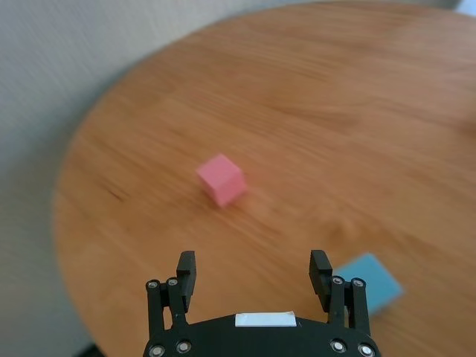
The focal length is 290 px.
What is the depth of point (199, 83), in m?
0.41
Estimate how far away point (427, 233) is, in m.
0.23
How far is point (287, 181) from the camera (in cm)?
28.2
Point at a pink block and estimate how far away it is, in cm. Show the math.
Position in the image: (222, 180)
Edge pixels: (211, 159), (236, 199)
Span in the image = √((236 - 211)² + (199 - 159)²) = 47 px
Actual span ≈ 4.4 cm
Distance from the camera = focal length × actual span / span in the image = 290 × 4.4 / 47 = 27.1 cm
